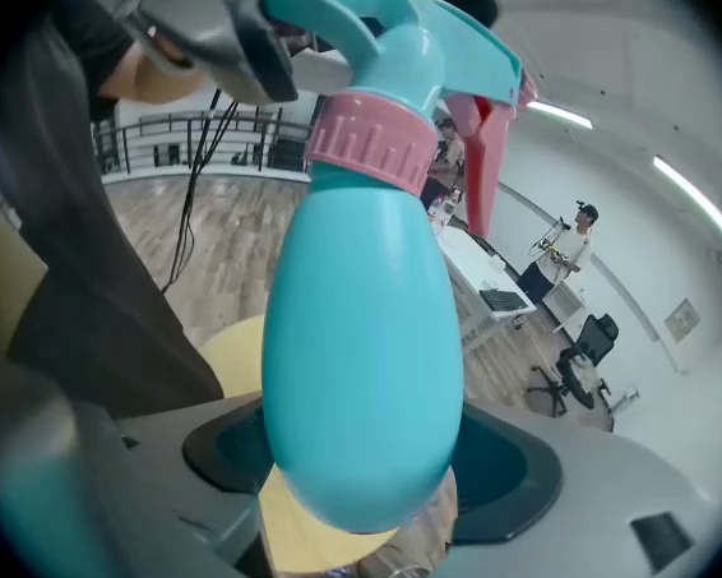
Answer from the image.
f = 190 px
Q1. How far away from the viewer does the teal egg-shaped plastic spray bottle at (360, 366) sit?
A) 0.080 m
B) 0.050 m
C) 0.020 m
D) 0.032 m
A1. A)

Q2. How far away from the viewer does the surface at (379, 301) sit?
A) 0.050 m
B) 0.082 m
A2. B)

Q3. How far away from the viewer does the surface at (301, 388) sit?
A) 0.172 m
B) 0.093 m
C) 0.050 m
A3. B)

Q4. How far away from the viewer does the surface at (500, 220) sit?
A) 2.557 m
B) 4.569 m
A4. B)

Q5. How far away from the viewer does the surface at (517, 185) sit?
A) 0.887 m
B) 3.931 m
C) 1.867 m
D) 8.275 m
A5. B)

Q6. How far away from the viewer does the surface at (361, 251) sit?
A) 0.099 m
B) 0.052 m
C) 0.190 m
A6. A)

